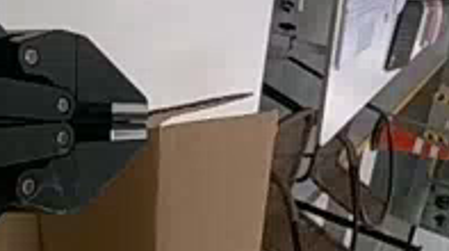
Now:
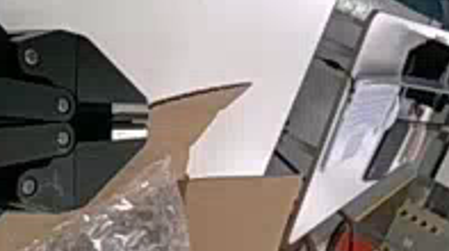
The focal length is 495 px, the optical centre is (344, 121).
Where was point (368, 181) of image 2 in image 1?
[390, 70]
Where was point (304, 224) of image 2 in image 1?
[332, 124]
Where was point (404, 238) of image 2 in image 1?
[446, 121]
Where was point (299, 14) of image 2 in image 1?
out of view
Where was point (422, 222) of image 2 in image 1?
out of view
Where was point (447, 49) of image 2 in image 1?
out of view
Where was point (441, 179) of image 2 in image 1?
out of view
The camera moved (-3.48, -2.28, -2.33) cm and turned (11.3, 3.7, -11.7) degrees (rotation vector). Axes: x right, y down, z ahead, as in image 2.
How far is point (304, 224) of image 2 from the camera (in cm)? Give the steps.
Same point in image 1: (332, 124)
Lens distortion: small
With the camera's turn undone = (332, 124) rotated by (-11.3, -3.7, 11.7) degrees = (289, 217)
Disparity in x = 289 - 304 = -15 px
Pixels from centre = 289 - 344 = -55 px
Depth = (focal length * move right - pixels from centre * move ahead) / disparity = (495 * (-3.48) - (-55) * (-2.33)) / (-15) = (-1722.6 - 128.15) / (-15) = -1850.75 / (-15) = 123.4 cm
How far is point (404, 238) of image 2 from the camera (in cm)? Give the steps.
Same point in image 1: (446, 121)
Lens distortion: small
With the camera's turn undone = (446, 121) rotated by (-11.3, -3.7, 11.7) degrees = (403, 237)
Disparity in x = 403 - 404 = -1 px, too small to triangulate
Depth by eye: about 796.4 cm
